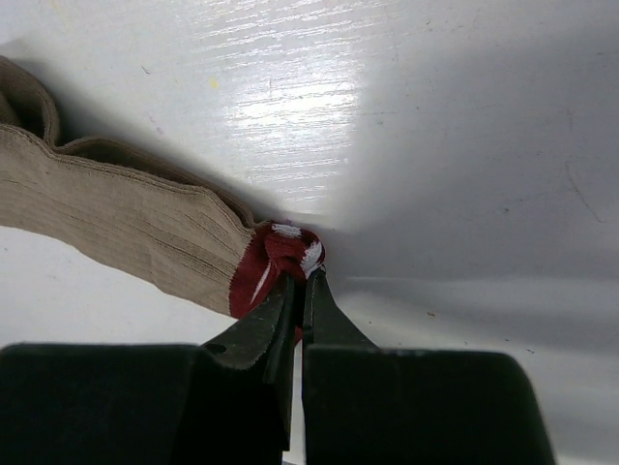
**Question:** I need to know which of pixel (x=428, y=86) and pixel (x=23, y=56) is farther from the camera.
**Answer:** pixel (x=23, y=56)

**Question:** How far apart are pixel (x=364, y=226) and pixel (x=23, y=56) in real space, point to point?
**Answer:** 129 millimeters

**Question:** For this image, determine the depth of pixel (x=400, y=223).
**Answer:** 125 millimeters

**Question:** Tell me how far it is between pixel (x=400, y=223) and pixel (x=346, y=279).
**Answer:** 38 millimeters

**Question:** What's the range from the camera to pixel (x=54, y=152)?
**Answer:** 144 millimeters

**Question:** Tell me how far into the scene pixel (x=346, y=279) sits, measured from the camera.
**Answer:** 152 millimeters

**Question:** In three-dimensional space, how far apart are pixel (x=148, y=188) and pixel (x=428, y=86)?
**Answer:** 110 millimeters

